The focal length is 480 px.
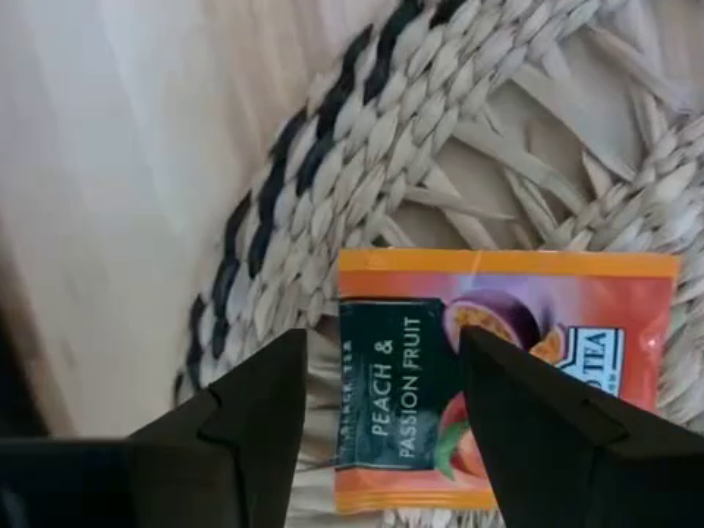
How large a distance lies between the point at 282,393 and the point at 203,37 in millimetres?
82

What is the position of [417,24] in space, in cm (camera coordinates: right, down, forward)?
(1.4, -5.2, 10.3)

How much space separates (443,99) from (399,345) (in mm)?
55

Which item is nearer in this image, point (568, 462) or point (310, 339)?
point (568, 462)

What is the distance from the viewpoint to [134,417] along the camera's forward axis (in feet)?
0.412

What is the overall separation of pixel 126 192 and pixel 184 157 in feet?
0.057

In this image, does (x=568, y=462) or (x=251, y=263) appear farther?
(x=251, y=263)

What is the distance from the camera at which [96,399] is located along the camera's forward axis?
0.414 feet

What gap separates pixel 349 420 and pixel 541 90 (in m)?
0.085

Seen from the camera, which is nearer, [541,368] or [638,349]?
[541,368]

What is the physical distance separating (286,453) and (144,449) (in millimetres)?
52

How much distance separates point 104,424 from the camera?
5.01 inches

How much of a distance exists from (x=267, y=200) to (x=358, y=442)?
2.38 inches

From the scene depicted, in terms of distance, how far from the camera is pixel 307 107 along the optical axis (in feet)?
0.352

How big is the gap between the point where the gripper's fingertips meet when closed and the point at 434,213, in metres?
0.034

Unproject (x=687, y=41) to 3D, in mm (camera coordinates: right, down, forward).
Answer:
(71, -47, 101)

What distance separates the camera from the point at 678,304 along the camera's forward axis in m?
0.111

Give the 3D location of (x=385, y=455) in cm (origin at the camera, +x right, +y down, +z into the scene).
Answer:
(0.8, 4.5, 11.0)

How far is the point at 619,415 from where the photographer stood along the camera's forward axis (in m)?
0.065

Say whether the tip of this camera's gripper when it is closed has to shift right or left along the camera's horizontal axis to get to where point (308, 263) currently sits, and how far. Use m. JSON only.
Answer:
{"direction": "left", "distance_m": 0.018}

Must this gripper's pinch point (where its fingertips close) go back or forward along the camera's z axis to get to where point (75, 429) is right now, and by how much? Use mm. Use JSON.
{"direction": "forward", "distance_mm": 19}

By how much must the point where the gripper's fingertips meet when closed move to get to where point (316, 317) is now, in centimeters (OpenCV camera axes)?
(-1.7, -0.7, 0.6)

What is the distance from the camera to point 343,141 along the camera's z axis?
0.107m

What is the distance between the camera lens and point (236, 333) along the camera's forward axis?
118 millimetres

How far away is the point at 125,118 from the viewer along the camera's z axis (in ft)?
0.369
